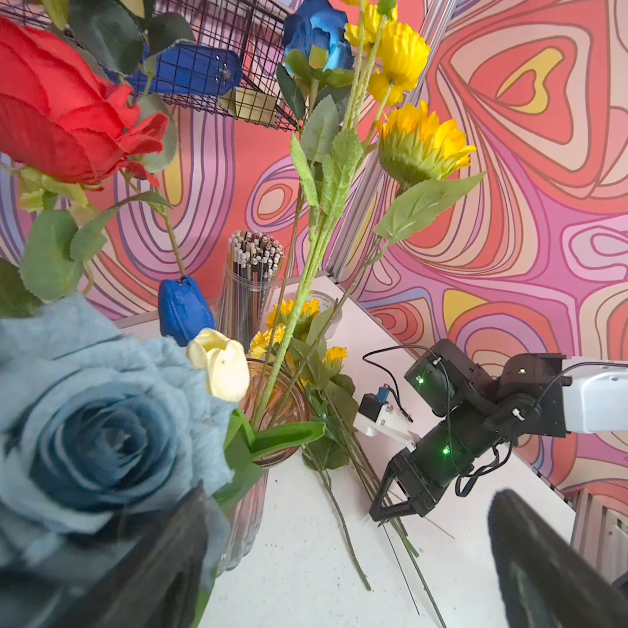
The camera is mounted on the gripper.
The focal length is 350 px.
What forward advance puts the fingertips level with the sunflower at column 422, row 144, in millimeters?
228 mm

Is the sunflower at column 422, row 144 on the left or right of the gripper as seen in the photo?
Right

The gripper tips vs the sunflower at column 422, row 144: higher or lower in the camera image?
Lower

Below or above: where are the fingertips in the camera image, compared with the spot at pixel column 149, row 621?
Above

